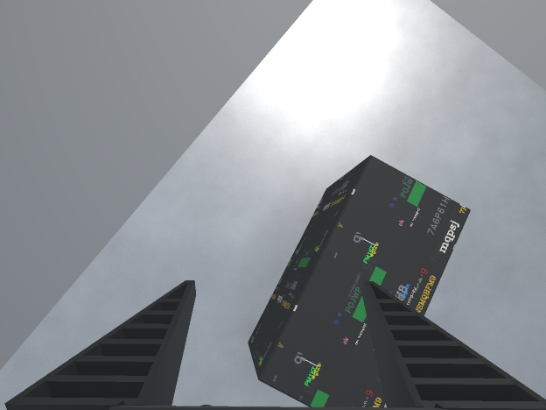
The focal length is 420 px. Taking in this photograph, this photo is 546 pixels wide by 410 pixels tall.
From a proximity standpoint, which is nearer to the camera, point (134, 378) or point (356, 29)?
point (134, 378)

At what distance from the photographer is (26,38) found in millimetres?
300

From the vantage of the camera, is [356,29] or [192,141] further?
[356,29]

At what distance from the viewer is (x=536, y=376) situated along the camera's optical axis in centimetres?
30.6

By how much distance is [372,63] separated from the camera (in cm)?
32.6

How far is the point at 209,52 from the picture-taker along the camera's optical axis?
0.313m

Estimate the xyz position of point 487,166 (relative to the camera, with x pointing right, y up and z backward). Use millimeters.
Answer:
(164, 30, -324)

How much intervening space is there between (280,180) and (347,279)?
120 millimetres

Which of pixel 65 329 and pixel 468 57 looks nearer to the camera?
pixel 65 329

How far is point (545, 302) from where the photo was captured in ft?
1.031

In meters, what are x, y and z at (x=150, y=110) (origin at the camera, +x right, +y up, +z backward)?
(-0.087, 0.067, -0.302)

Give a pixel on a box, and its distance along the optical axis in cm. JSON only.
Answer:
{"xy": [330, 272], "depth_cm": 20.2}

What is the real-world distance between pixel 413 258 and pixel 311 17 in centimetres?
21.0

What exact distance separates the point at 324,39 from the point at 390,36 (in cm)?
5.3

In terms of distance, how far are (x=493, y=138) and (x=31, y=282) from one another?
0.347 metres

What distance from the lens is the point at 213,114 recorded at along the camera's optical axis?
307 millimetres

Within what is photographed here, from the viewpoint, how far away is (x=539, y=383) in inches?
12.01

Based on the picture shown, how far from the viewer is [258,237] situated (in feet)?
0.977
